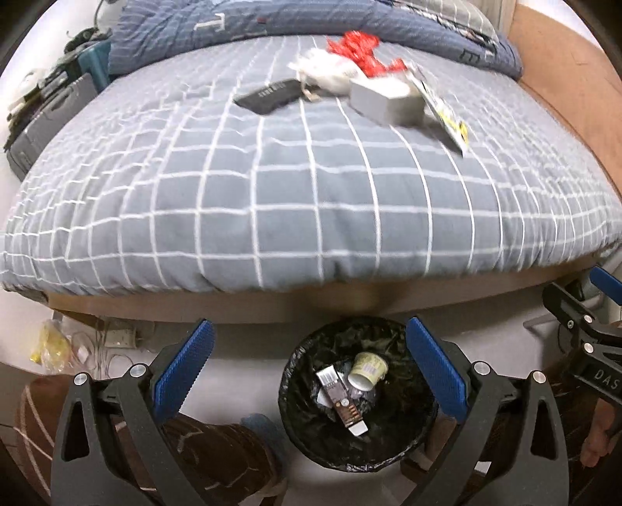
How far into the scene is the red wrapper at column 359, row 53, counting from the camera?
Approx. 0.283m.
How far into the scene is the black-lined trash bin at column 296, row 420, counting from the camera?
Approx. 0.339m.
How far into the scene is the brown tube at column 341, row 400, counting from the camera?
Approx. 0.466m.
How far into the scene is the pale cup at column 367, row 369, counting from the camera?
Approx. 0.478m.
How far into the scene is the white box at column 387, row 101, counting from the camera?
Approx. 0.207m.
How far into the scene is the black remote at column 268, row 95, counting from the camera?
Approx. 0.274m.
